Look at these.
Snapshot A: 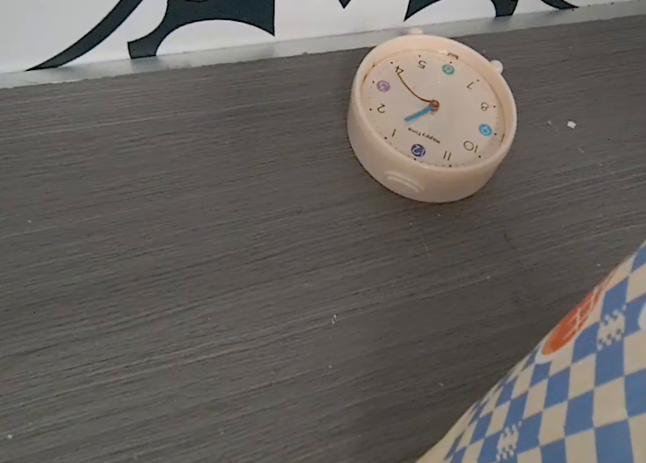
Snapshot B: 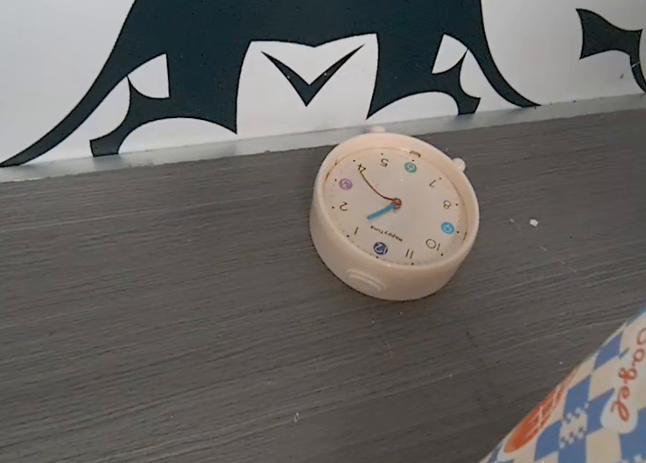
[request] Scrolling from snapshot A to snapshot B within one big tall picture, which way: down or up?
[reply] Up.
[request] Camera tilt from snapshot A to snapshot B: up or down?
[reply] Up.
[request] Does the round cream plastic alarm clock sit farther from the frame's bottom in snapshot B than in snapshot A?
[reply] No.
